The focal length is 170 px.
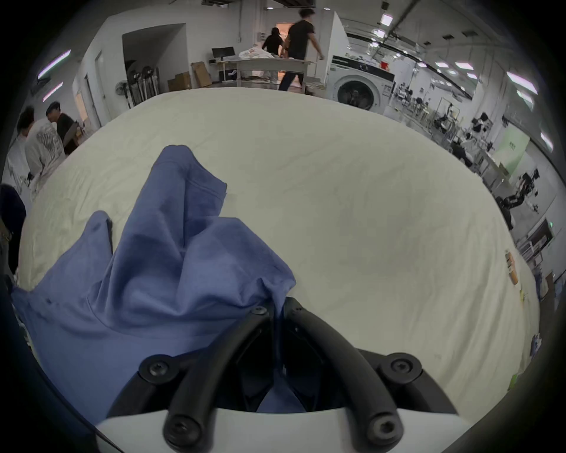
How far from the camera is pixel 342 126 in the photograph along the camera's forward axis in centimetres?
30.8

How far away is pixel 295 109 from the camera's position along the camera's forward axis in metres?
0.35

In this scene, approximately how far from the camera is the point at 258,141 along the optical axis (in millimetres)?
234

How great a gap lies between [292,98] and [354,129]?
0.863ft

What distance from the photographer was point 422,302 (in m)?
0.12

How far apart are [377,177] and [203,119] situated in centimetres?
36.1

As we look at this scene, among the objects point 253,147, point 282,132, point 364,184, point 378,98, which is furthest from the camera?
point 378,98

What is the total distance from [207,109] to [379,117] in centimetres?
54.0

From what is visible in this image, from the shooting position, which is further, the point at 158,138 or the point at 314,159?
the point at 158,138

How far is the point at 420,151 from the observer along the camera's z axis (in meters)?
0.31

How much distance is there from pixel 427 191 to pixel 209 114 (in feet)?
1.57

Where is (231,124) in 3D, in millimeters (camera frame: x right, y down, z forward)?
(-99, -195, 273)

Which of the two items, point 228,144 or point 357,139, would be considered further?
point 357,139

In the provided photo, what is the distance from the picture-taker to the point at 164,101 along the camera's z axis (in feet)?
1.59

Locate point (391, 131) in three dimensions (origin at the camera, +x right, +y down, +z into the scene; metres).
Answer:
(0.309, -0.273, 0.361)

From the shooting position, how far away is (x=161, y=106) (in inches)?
16.77

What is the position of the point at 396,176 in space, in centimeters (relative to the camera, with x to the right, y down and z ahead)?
(17.7, -7.9, 21.7)

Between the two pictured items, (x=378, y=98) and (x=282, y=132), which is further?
(x=378, y=98)

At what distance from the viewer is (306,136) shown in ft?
0.84

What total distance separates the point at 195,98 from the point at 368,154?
614 mm

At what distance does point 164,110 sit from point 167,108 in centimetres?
2.1

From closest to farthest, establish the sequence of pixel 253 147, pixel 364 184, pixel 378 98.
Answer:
pixel 364 184 < pixel 253 147 < pixel 378 98

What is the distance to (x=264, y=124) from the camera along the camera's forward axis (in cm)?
27.7
